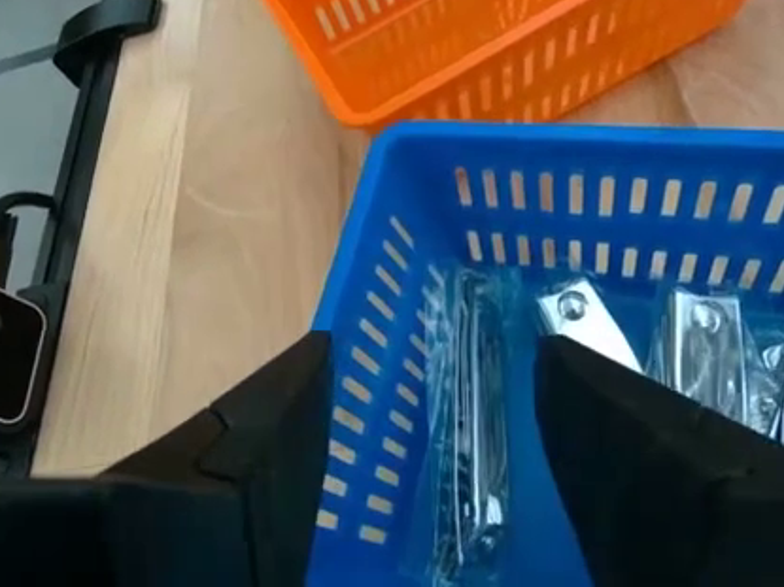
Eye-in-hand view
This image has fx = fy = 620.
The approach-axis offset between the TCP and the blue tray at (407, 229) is 5.4 cm.
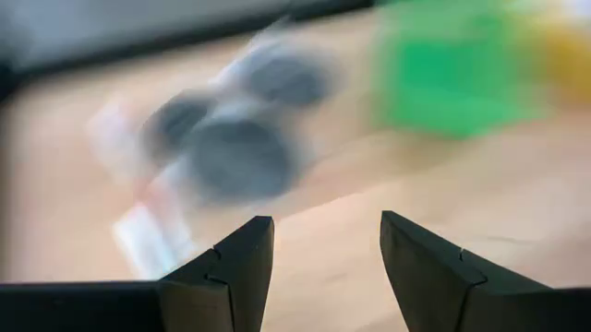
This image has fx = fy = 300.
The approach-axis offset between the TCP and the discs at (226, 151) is 17.3 cm.
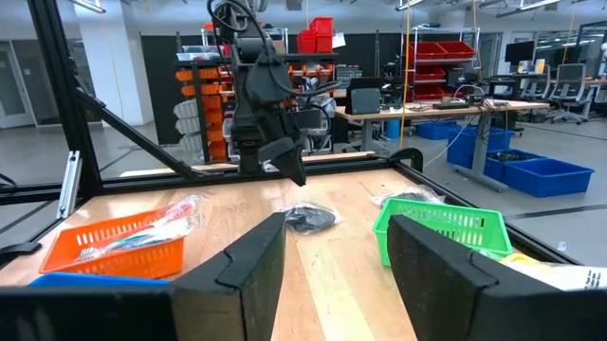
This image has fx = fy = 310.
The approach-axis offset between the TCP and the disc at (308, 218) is 37.7 cm.
